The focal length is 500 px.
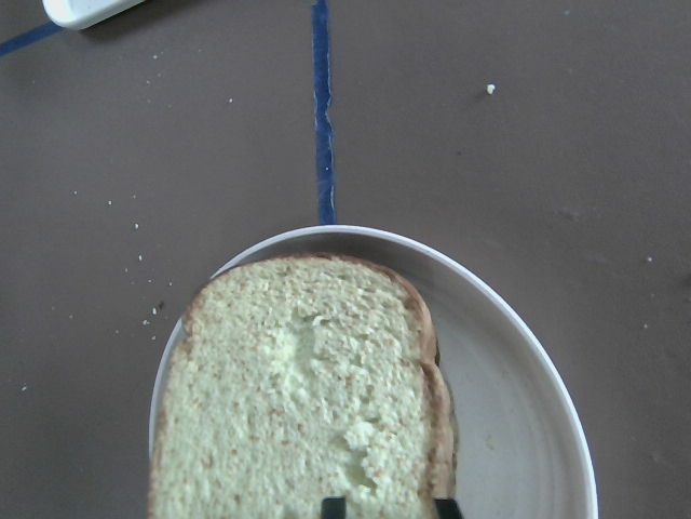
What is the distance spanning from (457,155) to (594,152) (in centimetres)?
5.4

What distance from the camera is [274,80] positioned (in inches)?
10.27

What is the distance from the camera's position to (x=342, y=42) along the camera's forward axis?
0.800ft

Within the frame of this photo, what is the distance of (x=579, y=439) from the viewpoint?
0.603 feet

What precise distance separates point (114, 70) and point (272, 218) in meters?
0.16

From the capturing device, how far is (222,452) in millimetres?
192

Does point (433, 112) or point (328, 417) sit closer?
point (328, 417)

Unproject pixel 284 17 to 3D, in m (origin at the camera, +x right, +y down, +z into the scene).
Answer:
(-0.032, -0.125, 0.259)

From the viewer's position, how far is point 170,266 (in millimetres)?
289

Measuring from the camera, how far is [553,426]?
190 millimetres

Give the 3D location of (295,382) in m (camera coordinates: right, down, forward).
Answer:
(-0.019, 0.047, 0.188)

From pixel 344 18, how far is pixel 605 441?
217 mm

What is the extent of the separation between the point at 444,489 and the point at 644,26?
0.19m

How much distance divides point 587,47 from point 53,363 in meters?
0.36

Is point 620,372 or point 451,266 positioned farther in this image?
point 451,266

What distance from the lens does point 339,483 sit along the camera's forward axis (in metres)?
0.17

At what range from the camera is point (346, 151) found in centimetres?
24.1

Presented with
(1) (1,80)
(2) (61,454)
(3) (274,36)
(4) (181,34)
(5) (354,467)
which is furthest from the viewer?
(1) (1,80)

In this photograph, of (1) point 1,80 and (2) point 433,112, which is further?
(1) point 1,80

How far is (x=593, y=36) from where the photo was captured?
0.20m

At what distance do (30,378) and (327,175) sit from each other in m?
0.26

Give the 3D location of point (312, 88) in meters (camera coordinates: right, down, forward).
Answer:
(-0.017, -0.085, 0.250)

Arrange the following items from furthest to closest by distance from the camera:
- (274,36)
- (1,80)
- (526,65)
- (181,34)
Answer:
(1,80) > (181,34) > (274,36) > (526,65)
